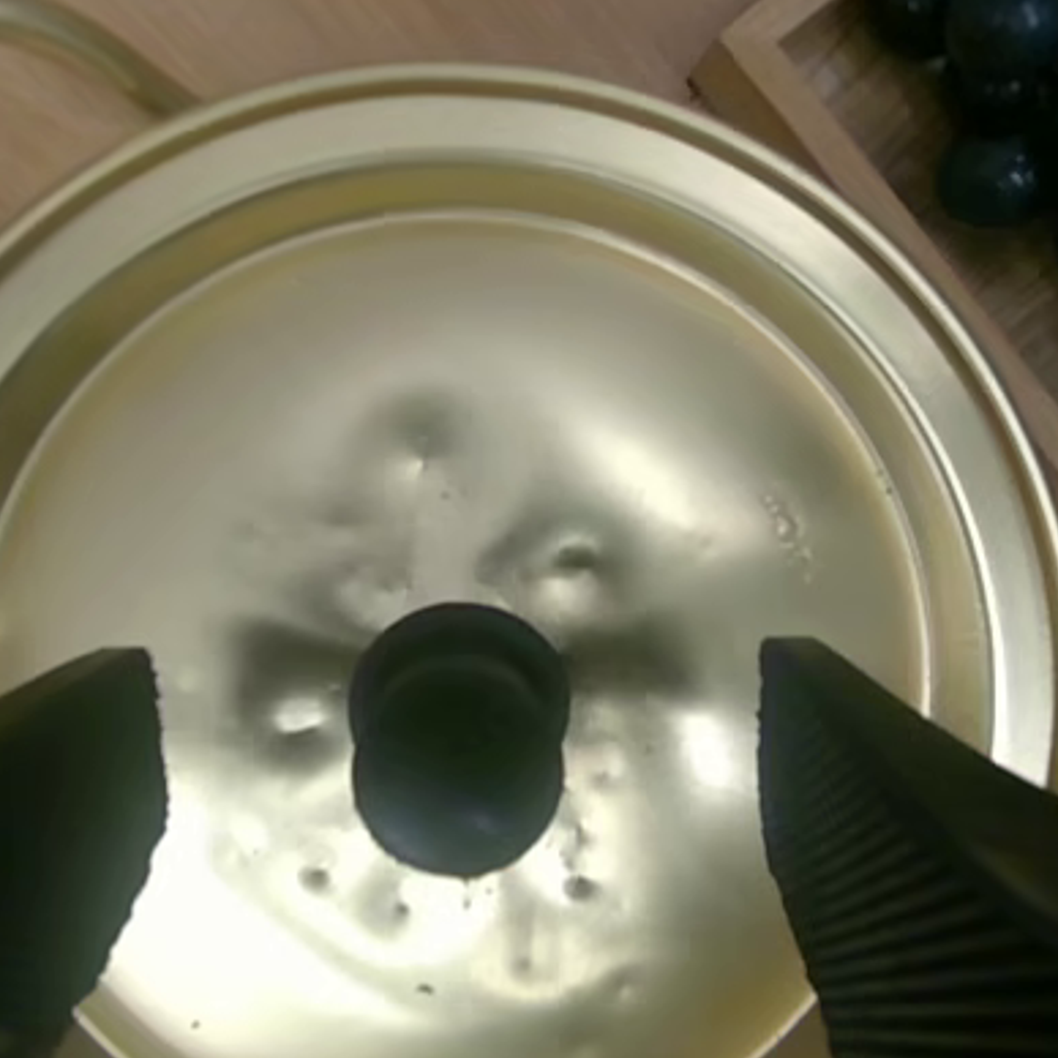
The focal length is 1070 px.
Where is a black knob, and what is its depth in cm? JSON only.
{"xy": [459, 734], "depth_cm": 11.3}
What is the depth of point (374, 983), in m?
0.140
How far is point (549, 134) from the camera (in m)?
0.141
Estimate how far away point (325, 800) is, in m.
0.137
